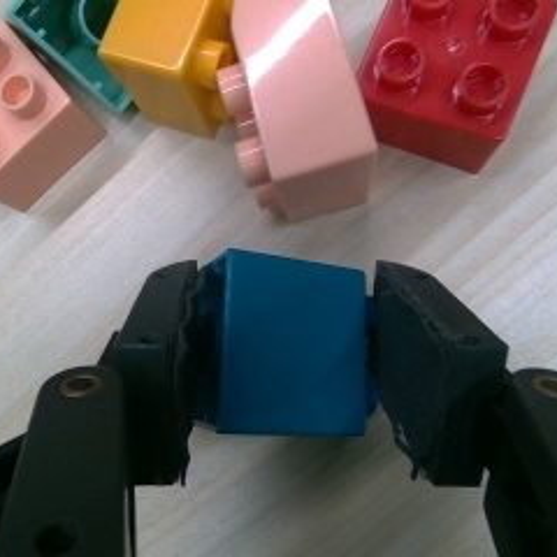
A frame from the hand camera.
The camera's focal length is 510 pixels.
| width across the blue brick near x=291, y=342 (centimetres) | 3 |
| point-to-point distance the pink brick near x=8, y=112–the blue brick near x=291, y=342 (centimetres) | 9 |
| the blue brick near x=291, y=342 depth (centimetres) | 9 |
